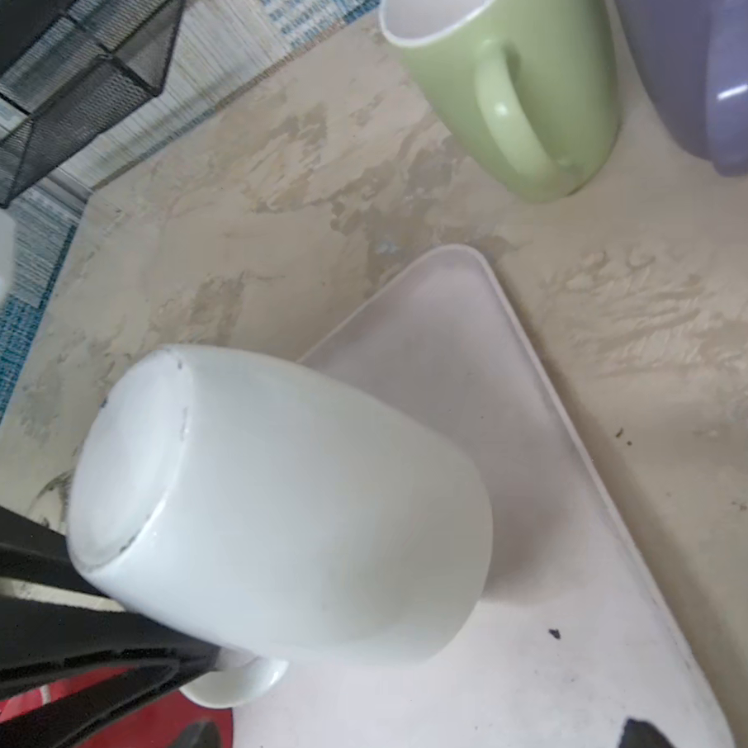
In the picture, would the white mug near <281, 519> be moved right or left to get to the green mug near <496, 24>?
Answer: right
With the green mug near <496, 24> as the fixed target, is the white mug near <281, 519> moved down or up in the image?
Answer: up
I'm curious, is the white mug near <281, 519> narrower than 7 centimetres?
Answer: nope
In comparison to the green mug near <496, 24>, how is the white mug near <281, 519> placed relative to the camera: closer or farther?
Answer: closer
